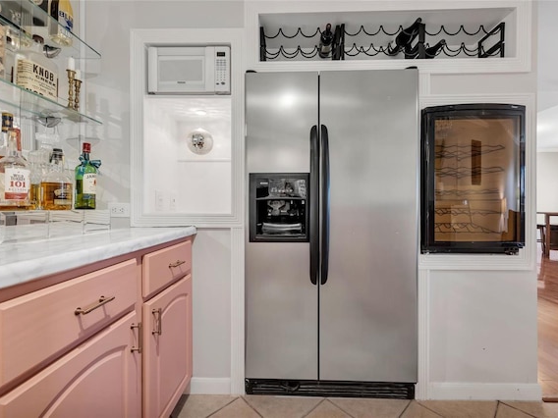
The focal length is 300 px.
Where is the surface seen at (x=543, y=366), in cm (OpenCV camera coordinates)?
(182, 108, 201)

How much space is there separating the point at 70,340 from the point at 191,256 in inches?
38.0

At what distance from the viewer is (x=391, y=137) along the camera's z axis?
5.49ft

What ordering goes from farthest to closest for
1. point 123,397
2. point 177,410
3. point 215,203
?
point 215,203 → point 177,410 → point 123,397

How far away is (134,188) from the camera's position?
1823 mm

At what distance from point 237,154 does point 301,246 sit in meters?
0.67

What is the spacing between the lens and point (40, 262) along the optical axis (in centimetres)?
72

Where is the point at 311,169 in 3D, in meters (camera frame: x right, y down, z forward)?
(0.19, -0.22, 1.67)

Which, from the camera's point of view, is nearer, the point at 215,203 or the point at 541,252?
the point at 215,203

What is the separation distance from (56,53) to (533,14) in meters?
2.68

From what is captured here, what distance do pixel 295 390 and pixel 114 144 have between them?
5.99 ft

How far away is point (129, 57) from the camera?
183cm

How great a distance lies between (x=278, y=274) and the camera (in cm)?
171

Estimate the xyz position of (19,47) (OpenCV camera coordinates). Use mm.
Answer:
(-1145, -714, 1339)

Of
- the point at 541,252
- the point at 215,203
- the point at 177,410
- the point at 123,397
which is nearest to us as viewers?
the point at 123,397

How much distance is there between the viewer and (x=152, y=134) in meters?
1.91

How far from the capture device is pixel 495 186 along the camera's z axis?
1.72m

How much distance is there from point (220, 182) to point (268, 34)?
3.52 ft

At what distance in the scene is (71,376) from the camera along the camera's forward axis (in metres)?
0.82

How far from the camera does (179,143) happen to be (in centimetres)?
226

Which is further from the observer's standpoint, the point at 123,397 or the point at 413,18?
the point at 413,18

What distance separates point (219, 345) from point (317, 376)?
606 millimetres

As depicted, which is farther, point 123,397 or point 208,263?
point 208,263
